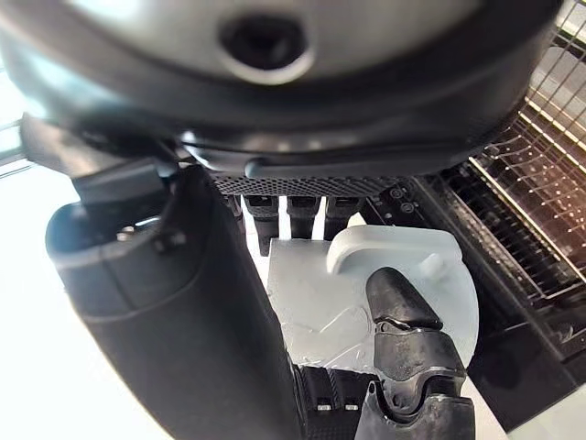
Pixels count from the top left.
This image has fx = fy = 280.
Depth estimate for the point at (396,138), please. Roughly is fine. Reply in plain English.
Looks like 5 cm.
For the log: distance between the point at (561,127) and the point at (263,192)? Roughly is fine. Reply in plain English.
They're about 54 cm apart.
Which lies at a shorter distance from the camera: the point at (263,192) or the point at (571,155)? Reply in plain English.
Looks like the point at (263,192).
Find which of the point at (536,135) and the point at (254,192) lies farther from the camera. Reply in plain English.
The point at (536,135) is the farther one.
What distance separates the point at (551,109) from the camera? Roughly is fine. Reply in plain English.
Roughly 41 cm from the viewpoint.
Find the depth of the point at (561,127). Roughly is fine. Reply in plain English.
40 cm or so.
What distance separates the point at (551,109) from the point at (254,192)? Roughly is fine. Reply in plain English.
I'd say 55 cm.
